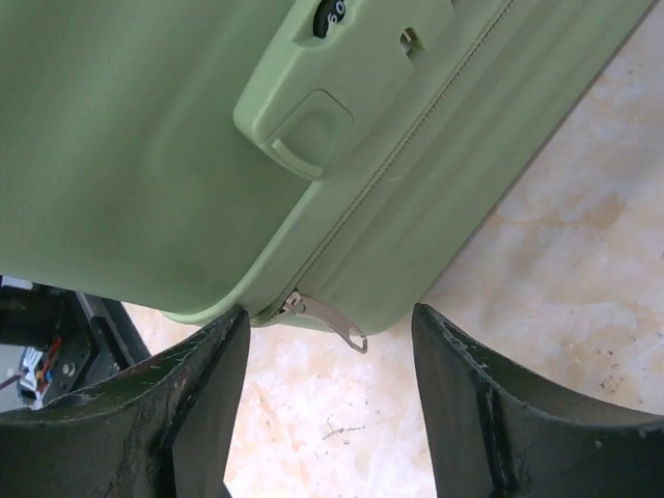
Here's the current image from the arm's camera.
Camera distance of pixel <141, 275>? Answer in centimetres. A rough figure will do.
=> The range from the camera to pixel <141, 275> is 13 centimetres.
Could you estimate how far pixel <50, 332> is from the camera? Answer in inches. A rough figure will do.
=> Pixel <50, 332> appears at a camera distance of 20 inches.
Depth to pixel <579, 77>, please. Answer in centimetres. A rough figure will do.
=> The depth of pixel <579, 77> is 22 centimetres.
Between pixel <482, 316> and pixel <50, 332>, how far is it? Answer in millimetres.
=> The real-world distance between pixel <50, 332> and pixel <482, 316> is approximately 476 millimetres.
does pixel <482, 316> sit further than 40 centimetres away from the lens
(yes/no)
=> No
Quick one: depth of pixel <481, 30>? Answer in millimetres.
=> The camera is separated from pixel <481, 30> by 133 millimetres.
